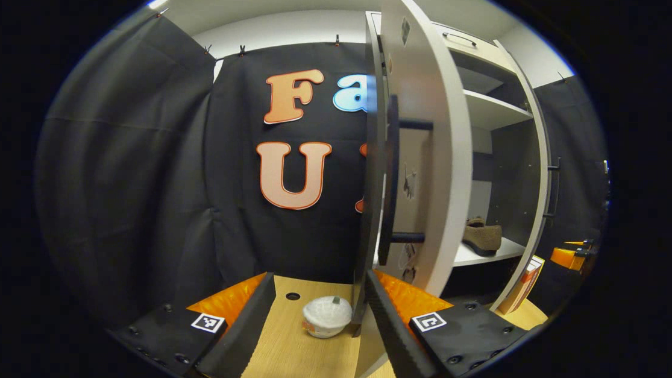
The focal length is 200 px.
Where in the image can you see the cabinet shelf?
(507,249)

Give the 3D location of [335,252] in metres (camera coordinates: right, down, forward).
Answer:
(0.001, 0.326, 0.832)

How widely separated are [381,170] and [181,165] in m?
0.78

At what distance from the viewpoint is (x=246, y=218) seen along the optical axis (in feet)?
2.85

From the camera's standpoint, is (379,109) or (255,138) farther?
(255,138)

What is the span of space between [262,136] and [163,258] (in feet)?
2.52

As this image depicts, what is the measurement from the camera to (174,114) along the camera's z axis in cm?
53.9

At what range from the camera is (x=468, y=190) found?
4.13 inches

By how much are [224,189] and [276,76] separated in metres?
0.70

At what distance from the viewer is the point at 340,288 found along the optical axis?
756mm

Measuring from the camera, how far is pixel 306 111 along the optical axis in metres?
0.79

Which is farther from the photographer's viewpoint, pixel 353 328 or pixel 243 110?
pixel 243 110

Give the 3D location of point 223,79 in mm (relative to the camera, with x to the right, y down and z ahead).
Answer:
(-598, -689, 761)

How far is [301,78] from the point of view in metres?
0.79

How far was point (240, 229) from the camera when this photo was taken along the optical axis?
2.827ft

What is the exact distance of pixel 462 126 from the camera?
0.333 ft

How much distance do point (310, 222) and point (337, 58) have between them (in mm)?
942

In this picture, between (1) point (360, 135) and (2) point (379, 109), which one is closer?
(2) point (379, 109)
